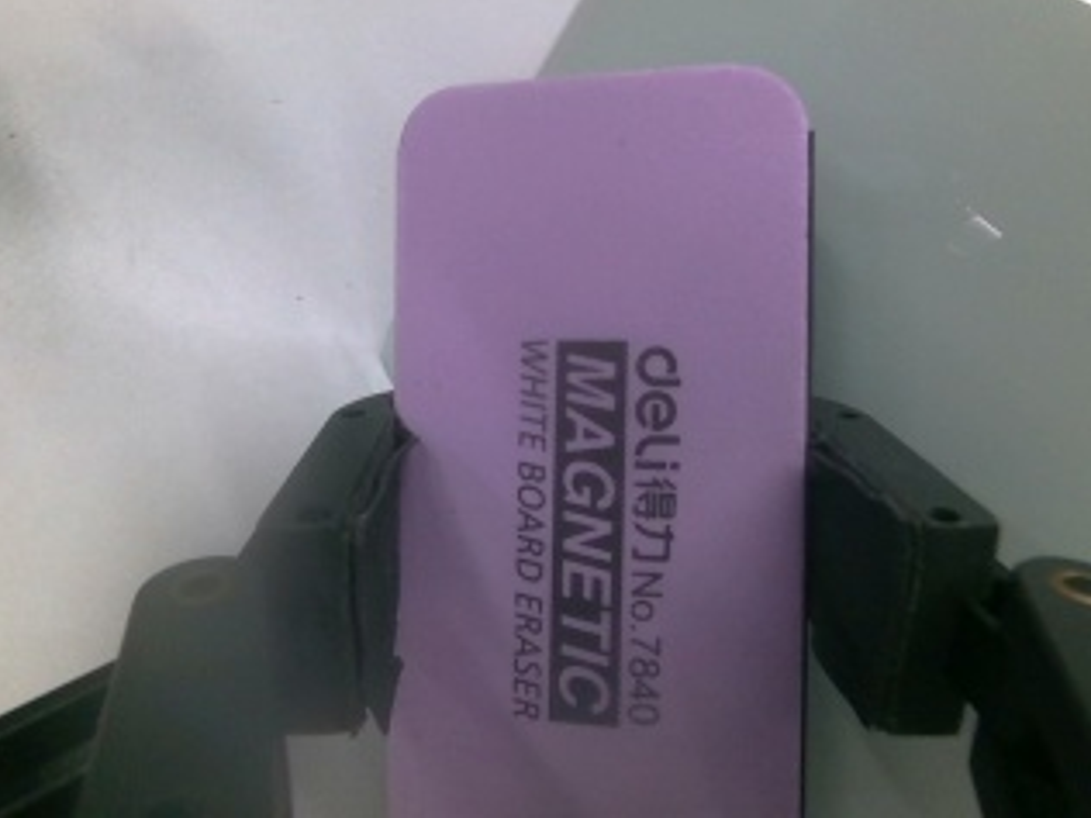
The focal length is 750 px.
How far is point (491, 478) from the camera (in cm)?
7.9
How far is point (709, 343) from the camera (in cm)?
7.7
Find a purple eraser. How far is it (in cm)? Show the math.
Location: (602, 195)
Edge pixels: (420, 441), (803, 446)
Size in pixels = √((803 − 420)² + (446 − 441)²) = 383 px
True size ≈ 4.0 cm
Distance from the camera = focal length × true size / size in pixels = 750 × 4.0 / 383 = 7.8 cm
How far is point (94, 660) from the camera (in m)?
0.128
